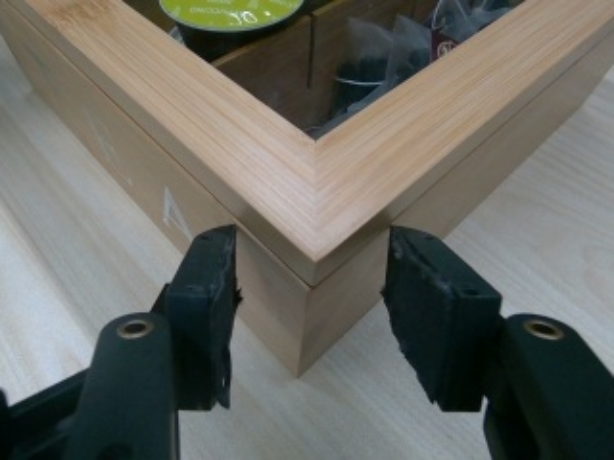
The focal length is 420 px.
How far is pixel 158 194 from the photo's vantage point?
0.486ft

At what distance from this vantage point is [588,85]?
0.21 meters

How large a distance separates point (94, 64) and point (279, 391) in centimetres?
11.9

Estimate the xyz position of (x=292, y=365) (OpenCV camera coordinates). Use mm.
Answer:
(-5, 47, 146)

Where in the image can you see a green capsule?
(229,10)

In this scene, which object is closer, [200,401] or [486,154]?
[200,401]

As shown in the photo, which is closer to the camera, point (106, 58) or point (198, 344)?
point (198, 344)

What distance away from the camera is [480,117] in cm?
10.9

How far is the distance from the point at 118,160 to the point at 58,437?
5.32 inches

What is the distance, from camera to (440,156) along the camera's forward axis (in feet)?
0.33

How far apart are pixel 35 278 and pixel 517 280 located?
8.05 inches

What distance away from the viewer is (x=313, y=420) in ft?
0.48

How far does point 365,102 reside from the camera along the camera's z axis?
170 millimetres

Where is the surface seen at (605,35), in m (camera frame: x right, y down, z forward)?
(0.097, -0.063, 0.143)

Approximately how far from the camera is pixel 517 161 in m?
0.20

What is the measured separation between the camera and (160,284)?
0.559ft

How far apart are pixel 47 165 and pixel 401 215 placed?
192 mm

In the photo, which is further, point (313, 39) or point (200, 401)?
point (313, 39)
